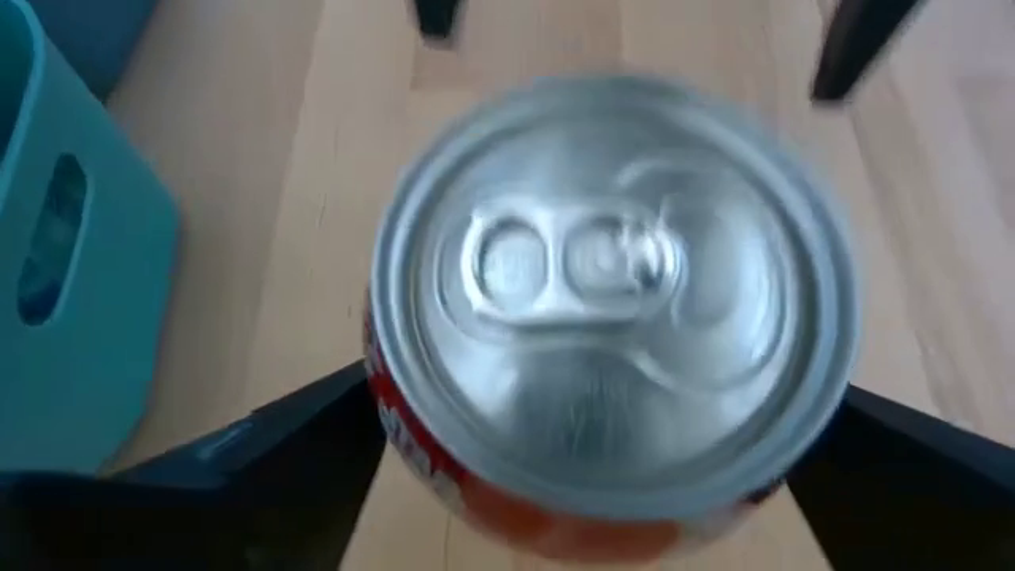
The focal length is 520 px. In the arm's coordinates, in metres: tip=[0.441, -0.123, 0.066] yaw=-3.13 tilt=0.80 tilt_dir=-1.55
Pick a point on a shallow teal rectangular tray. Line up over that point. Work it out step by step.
Shallow teal rectangular tray: pixel (64, 270)
Going straight down, the gripper lands at: (559, 380)
Gap right in the image ≈ -0.129 m
Gap up in the image ≈ 0.032 m
Image right, in the arm's axes = (cos(yaw), sin(yaw)) = (cos(-3.13), sin(-3.13)) = (-1.000, -0.012)
Image up, in the arm's axes = (-sin(yaw), cos(yaw)) = (0.012, -1.000)
Move = gap right × image right + gap up × image up = -0.129 × (-1.000, -0.012) + 0.032 × (0.012, -1.000) = (0.129, -0.030) m
Goal = tip + move = (0.441, -0.123) + (0.129, -0.030) = (0.570, -0.153) m
Distance to move = √(0.129² + (-0.030)²) = 0.132 m
Lined up before moving (within 0.02 m)? 0.132 ≥ 0.02, so no
